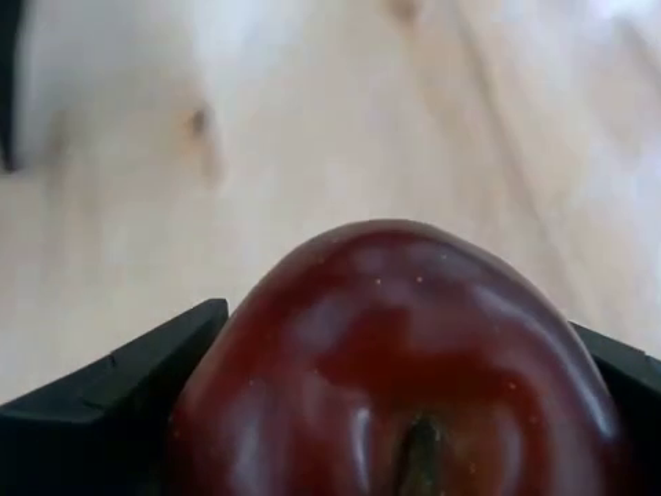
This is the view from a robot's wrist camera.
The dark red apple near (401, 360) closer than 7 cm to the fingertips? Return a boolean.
True
